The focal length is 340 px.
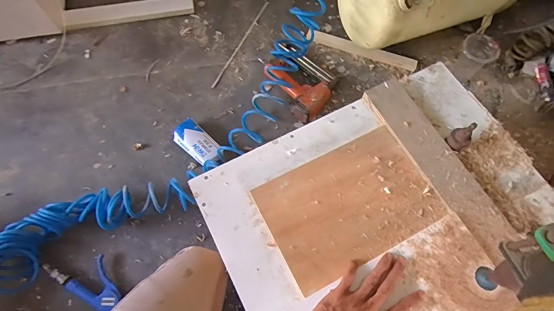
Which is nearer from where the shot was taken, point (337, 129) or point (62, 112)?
point (337, 129)

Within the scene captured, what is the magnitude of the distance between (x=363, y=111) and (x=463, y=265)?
313 mm

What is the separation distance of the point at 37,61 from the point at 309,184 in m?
0.866

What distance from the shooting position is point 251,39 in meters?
0.989

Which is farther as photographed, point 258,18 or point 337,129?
point 258,18

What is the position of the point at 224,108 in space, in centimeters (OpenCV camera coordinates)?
(-13.5, -12.2, 88.7)

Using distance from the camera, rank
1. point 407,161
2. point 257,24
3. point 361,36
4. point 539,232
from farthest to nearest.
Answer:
point 257,24
point 361,36
point 407,161
point 539,232

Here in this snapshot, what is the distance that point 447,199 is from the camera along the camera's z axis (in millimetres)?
554

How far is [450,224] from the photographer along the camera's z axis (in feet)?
1.728

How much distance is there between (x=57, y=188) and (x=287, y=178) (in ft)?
1.978

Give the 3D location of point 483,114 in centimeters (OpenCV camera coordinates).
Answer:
(39.5, -7.8, 63.4)

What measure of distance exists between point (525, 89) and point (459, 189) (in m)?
0.568

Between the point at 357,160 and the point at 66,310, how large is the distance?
2.204 feet

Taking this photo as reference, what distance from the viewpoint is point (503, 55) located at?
0.949 m

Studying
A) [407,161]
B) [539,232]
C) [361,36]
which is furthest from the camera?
[361,36]

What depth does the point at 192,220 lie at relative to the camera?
0.795 metres

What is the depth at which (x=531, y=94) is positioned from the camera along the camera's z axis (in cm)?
90.1

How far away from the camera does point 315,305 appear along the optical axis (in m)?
0.480

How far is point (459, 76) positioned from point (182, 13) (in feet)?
2.662

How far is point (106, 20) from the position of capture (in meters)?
1.018

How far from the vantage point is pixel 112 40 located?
986 millimetres

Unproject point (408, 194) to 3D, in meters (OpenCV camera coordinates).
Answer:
(0.225, 0.066, 0.569)

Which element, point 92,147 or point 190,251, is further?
point 92,147
